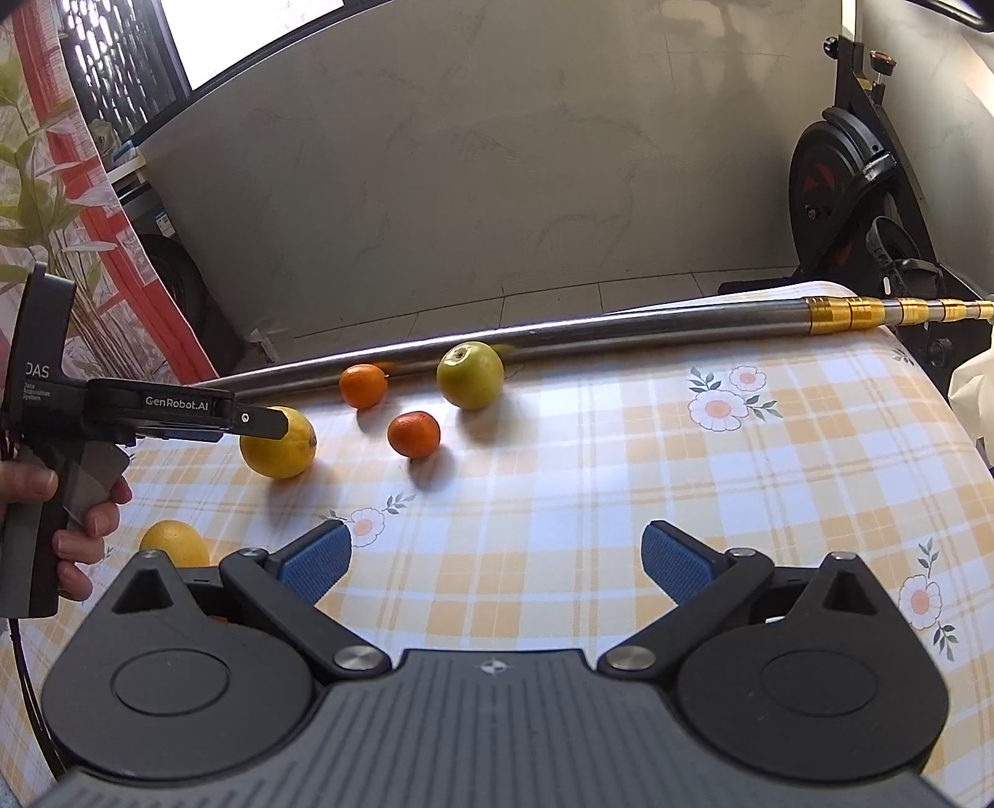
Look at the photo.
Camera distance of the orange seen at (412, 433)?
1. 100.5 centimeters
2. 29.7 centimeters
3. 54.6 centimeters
2
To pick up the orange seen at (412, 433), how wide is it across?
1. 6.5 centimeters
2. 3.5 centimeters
2
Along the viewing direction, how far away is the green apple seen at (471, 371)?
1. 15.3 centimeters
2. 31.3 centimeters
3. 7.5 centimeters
2
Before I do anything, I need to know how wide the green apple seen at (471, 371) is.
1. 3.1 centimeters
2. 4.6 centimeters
2
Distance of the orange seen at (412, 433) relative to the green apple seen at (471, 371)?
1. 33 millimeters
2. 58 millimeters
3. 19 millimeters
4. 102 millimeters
2
